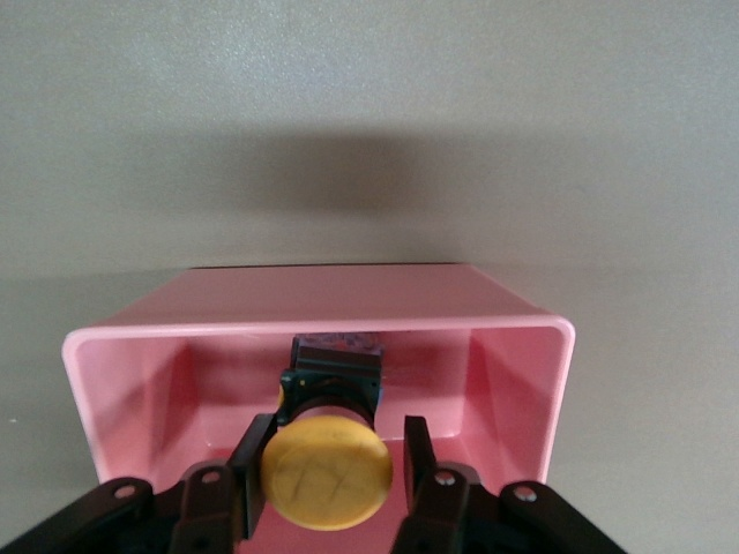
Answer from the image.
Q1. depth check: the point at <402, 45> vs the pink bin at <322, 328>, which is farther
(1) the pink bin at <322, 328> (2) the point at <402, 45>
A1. (2) the point at <402, 45>

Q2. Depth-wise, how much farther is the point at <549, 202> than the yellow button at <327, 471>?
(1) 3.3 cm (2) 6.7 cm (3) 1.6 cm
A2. (2) 6.7 cm

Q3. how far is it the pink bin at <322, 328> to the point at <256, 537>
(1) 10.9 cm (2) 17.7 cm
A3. (1) 10.9 cm

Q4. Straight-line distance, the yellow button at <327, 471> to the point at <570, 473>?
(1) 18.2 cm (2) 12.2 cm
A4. (1) 18.2 cm

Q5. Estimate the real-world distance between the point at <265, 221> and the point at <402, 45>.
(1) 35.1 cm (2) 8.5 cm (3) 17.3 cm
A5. (2) 8.5 cm

